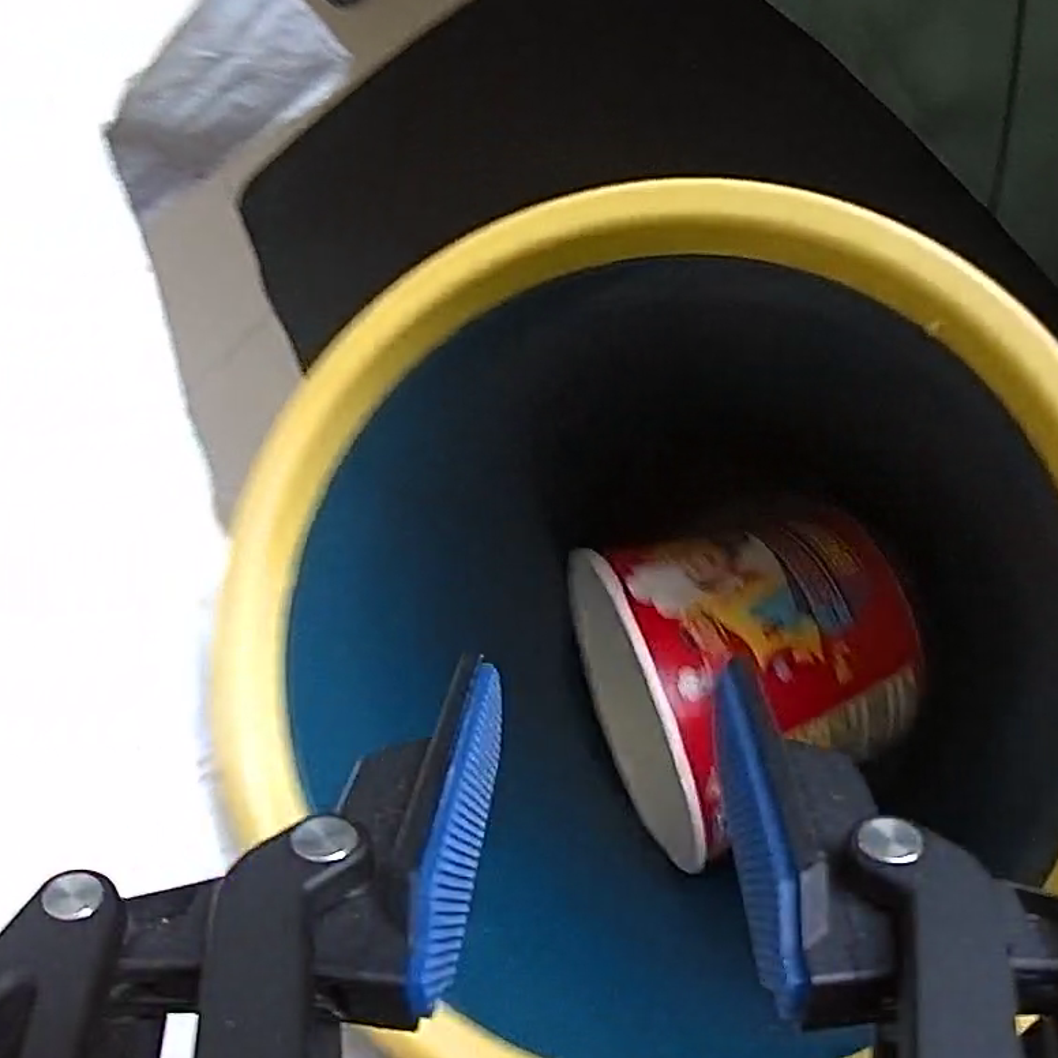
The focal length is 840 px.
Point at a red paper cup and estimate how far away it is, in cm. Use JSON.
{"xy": [798, 595], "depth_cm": 28.9}
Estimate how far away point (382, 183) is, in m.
1.09
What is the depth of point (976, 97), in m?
0.60
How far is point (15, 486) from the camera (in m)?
0.19
